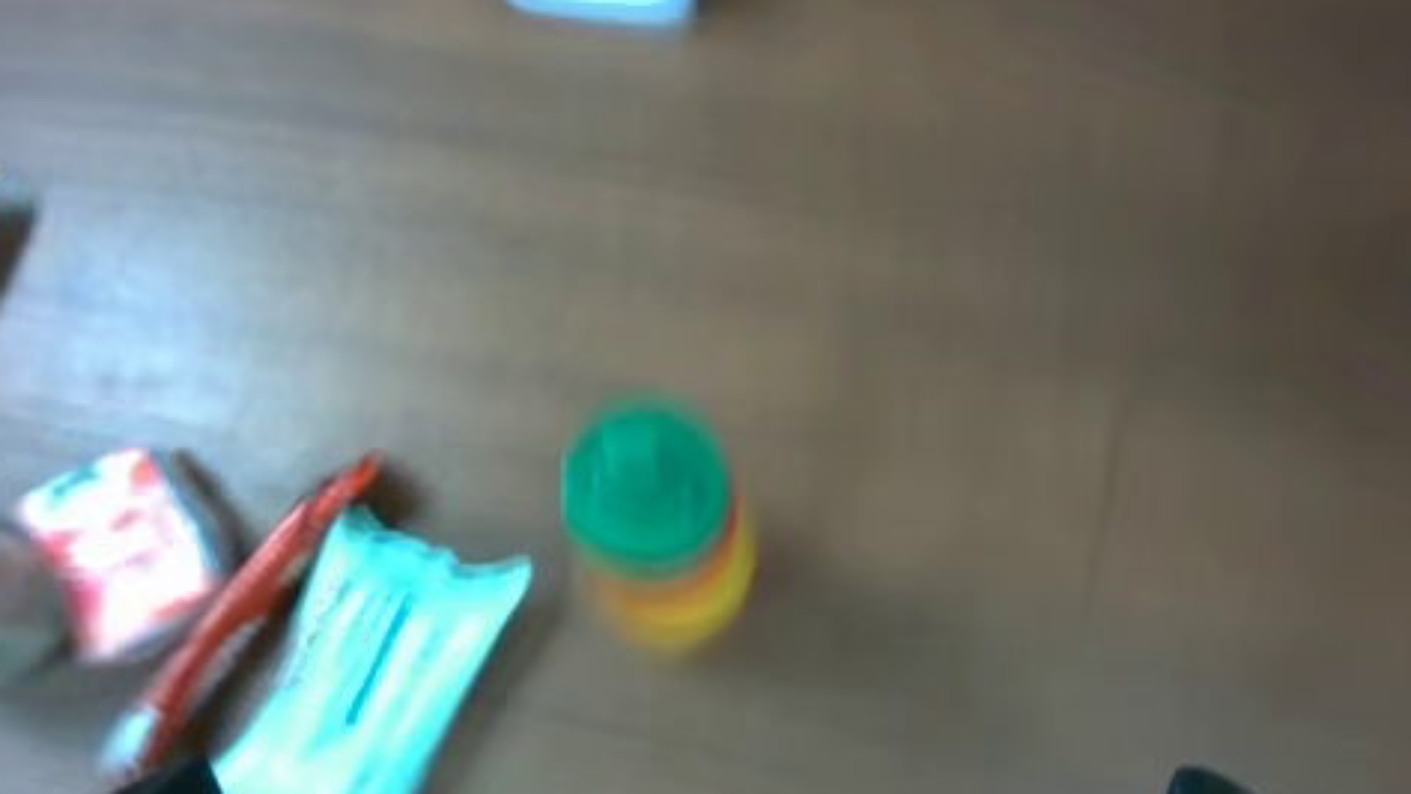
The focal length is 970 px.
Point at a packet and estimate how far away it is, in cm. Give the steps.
Location: (404, 610)
Edges: (285, 667), (441, 734)
Size in pixels = sqrt((441 - 285)^2 + (734 - 667)^2) = 170 px
Actual size: about 5.9 cm
Depth = focal length * actual size / size in pixels = 970 * 5.9 / 170 = 33.7 cm
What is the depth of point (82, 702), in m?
0.373
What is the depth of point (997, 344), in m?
0.398
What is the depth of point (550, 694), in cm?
36.8
